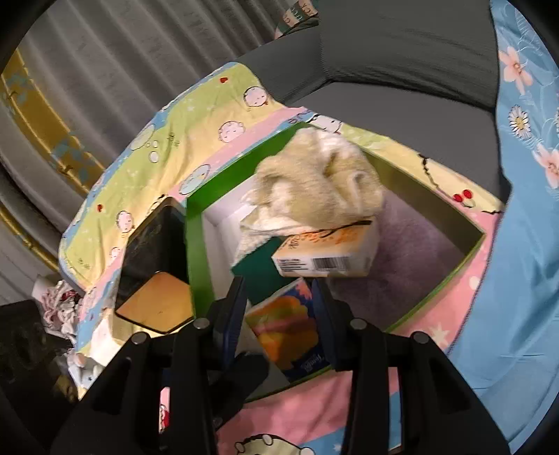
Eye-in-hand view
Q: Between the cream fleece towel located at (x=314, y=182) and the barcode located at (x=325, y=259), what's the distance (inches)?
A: approx. 2.0 inches
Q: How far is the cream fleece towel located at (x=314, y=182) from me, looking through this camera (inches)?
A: approx. 4.8 inches
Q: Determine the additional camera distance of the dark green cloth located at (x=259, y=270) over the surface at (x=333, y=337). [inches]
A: approx. 5.3 inches
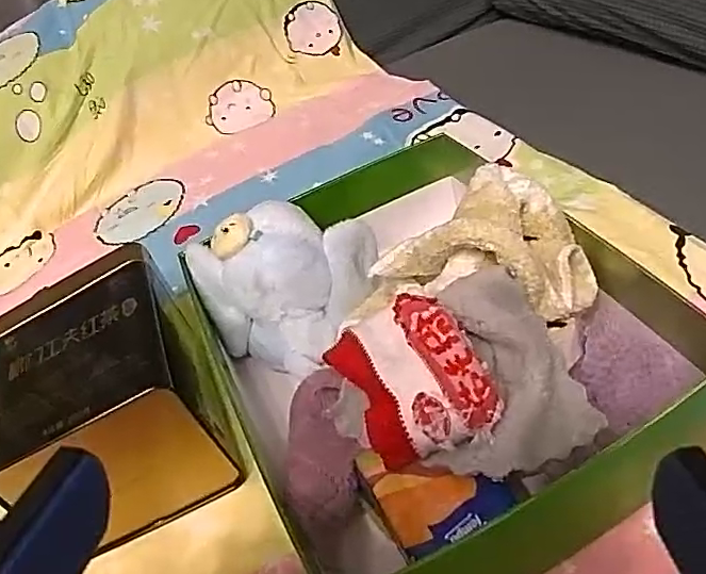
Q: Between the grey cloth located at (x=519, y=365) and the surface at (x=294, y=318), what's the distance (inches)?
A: approx. 5.9 inches
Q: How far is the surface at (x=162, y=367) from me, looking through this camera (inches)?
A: approx. 12.1 inches
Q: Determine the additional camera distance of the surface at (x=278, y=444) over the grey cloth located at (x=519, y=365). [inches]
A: approx. 3.4 inches
